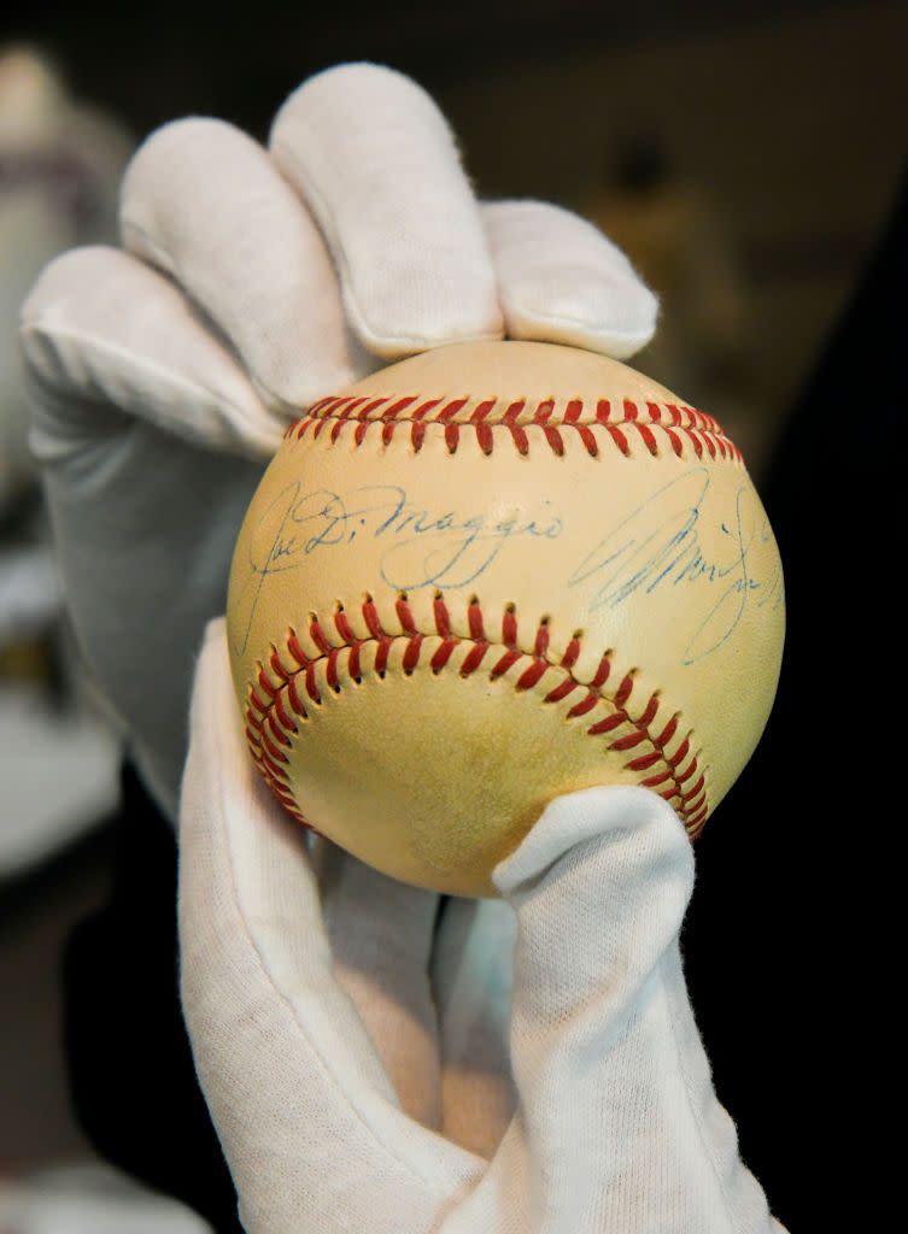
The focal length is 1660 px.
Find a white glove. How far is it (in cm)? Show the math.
Location: (262, 348)
Opposite edges: (64, 576), (454, 145)
Span in the image = sqrt((454 - 64)**2 + (576 - 145)**2) = 581 px
Real span ~ 9.1 cm
Depth = focal length * real span / span in the image = 1660 * 9.1 / 581 = 26.0 cm
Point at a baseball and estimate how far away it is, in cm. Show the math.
Location: (499, 604)
Opposite edges: (242, 707), (761, 505)
Span in the image = sqrt((761 - 242)**2 + (707 - 505)**2) = 557 px
Real span ~ 6.9 cm
Depth = focal length * real span / span in the image = 1660 * 6.9 / 557 = 20.6 cm
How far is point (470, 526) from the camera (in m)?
0.202
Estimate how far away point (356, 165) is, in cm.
25.5
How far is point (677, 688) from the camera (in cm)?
20.5
